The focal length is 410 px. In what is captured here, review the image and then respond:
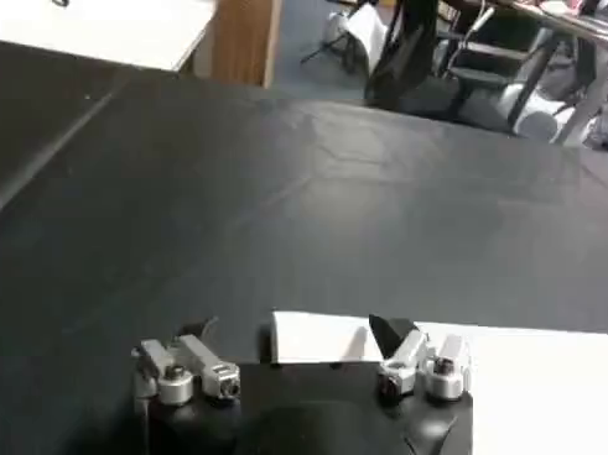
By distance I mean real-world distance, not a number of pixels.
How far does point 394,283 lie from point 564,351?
0.106 metres

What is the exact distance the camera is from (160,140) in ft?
1.217

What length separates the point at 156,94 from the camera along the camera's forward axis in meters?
0.440

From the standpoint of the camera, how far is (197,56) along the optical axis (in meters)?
1.011

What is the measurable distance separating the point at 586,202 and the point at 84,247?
0.473 meters

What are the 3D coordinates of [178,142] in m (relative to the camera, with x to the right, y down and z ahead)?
(-0.117, -0.079, 0.374)

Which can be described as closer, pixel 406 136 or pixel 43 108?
pixel 43 108

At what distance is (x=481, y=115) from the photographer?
1.595 metres

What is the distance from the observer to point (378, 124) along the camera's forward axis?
0.492 metres

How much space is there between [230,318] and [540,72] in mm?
2582

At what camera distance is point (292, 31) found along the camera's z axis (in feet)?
13.053

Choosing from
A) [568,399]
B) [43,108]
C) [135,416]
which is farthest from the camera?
[43,108]

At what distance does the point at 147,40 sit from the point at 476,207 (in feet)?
1.741

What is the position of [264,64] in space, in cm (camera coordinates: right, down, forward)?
(-9.3, -37.6, 93.6)

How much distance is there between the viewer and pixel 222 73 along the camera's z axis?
1.068 metres

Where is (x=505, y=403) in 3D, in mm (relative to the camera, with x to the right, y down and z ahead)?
(105, 92, 219)

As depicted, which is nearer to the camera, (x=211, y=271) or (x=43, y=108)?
(x=211, y=271)

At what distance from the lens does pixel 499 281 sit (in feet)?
1.031

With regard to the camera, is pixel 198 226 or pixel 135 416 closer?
pixel 135 416

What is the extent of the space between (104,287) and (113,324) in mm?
28

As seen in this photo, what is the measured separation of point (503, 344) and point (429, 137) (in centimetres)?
29.8

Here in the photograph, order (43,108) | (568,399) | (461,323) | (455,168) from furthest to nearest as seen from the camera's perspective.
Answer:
(455,168)
(43,108)
(461,323)
(568,399)

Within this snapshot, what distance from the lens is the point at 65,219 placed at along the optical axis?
0.881 feet
